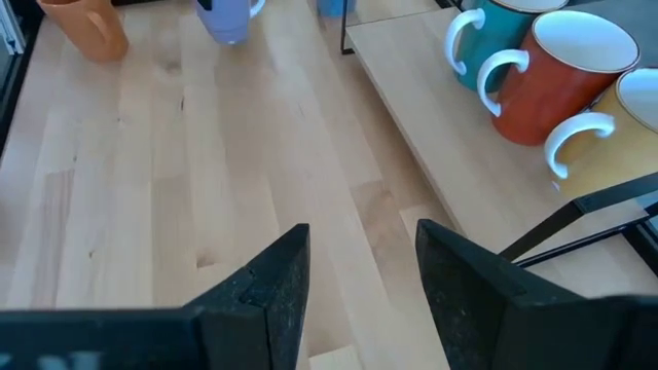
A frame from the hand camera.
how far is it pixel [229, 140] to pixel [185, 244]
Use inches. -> about 5.9 inches
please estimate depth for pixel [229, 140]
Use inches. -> about 17.7 inches
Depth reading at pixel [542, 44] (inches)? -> about 12.2 inches
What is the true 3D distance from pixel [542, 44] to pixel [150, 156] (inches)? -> about 18.0 inches
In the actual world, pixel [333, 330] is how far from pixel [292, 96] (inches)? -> about 12.8 inches
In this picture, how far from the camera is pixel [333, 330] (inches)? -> about 12.8 inches
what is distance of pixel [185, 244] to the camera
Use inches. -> about 14.5 inches
